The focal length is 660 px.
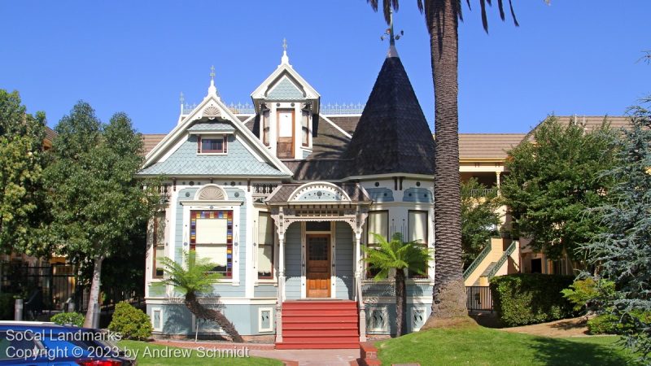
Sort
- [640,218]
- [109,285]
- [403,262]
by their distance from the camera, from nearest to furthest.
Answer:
[640,218]
[403,262]
[109,285]

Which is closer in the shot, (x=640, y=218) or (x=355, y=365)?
(x=640, y=218)

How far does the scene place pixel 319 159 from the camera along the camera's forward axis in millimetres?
25469

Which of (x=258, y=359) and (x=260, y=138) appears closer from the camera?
(x=258, y=359)

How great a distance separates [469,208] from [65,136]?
70.1ft

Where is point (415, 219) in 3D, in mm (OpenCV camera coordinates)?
(3174, 1278, 23172)

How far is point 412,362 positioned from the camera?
14242 mm

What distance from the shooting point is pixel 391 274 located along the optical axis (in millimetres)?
22969

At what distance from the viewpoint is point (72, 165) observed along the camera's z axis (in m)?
21.6

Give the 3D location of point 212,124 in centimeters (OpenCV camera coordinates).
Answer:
(-415, -217, 2416)

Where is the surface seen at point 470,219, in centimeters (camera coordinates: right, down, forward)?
(778, 194, 3516)

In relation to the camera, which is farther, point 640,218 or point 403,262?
point 403,262

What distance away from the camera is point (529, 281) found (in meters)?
24.6

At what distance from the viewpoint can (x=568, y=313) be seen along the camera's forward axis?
2447 centimetres

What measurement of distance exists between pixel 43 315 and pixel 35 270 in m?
2.97

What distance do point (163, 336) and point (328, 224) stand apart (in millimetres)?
6950

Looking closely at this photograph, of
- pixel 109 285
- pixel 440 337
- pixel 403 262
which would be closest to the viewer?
pixel 440 337

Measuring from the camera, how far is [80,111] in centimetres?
2275

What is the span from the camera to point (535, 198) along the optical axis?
24984 millimetres

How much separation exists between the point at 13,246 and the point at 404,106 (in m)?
14.6

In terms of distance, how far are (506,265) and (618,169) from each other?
995 inches

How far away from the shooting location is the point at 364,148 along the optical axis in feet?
79.9

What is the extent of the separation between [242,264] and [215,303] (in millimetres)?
1622
